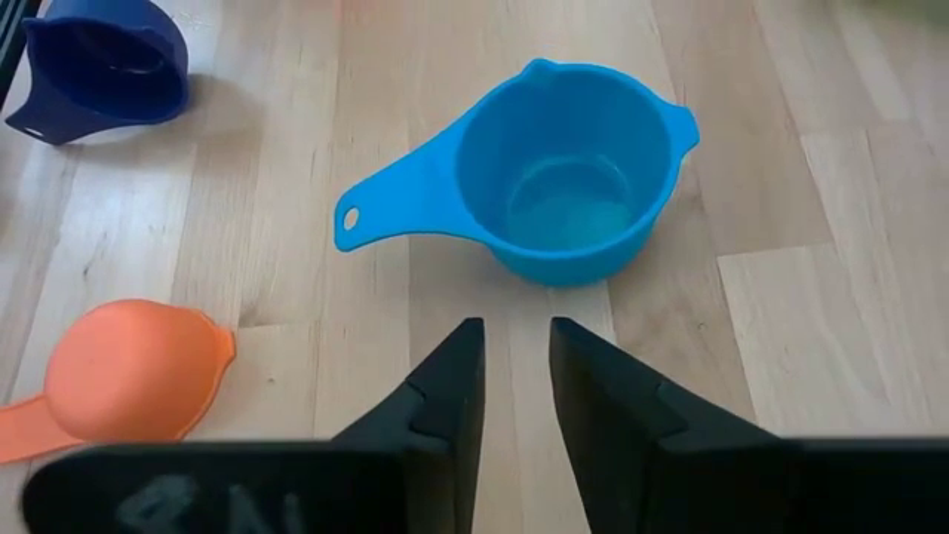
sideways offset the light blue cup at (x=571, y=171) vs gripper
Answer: Right by 36 mm.
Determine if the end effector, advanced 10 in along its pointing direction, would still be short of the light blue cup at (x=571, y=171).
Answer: No.
